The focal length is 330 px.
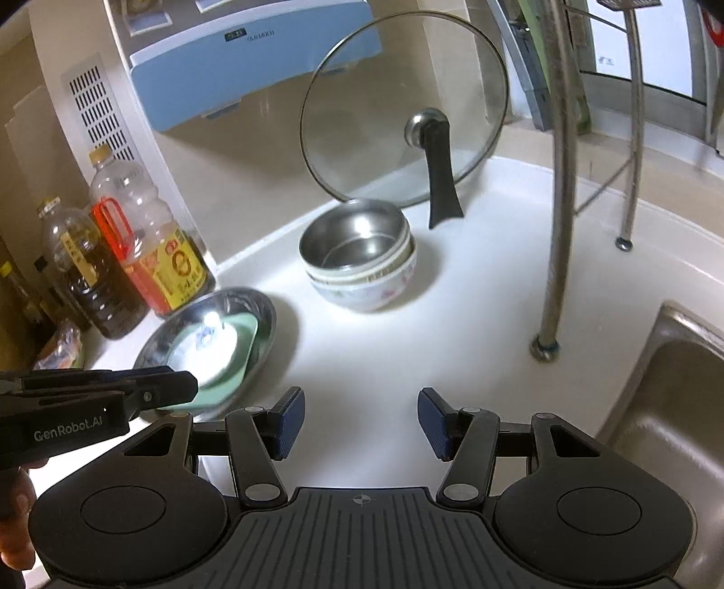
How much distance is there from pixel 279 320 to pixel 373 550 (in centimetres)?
39.2

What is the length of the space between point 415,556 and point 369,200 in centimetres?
37.0

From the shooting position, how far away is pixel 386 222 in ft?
1.228

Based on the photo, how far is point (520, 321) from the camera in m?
0.323

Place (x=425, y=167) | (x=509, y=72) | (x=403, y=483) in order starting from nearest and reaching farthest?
(x=403, y=483) → (x=509, y=72) → (x=425, y=167)

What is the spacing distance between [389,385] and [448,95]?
0.519 meters

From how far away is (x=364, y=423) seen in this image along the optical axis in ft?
0.936

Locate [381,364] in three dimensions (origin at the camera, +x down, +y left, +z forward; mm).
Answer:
(50, -22, 330)

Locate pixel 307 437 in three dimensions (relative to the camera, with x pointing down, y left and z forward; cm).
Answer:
(11.0, 4.5, 28.7)

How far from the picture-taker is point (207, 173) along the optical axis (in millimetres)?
382

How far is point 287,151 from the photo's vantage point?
16.92 inches

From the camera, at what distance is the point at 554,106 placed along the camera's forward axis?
149 millimetres

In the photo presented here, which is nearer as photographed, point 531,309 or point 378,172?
point 531,309

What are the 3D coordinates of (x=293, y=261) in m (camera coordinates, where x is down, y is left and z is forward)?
(-0.080, 0.098, 0.502)

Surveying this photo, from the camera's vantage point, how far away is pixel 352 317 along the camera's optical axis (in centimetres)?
39.1

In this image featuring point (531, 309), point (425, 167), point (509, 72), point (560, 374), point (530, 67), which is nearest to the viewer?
point (560, 374)

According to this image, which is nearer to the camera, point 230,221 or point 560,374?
point 560,374

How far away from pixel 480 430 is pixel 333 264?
33.0 centimetres

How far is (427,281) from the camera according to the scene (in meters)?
0.405

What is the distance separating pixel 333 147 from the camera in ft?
1.525

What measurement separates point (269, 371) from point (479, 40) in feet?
1.900

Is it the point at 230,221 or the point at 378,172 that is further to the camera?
the point at 378,172

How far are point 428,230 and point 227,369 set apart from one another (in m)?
0.343
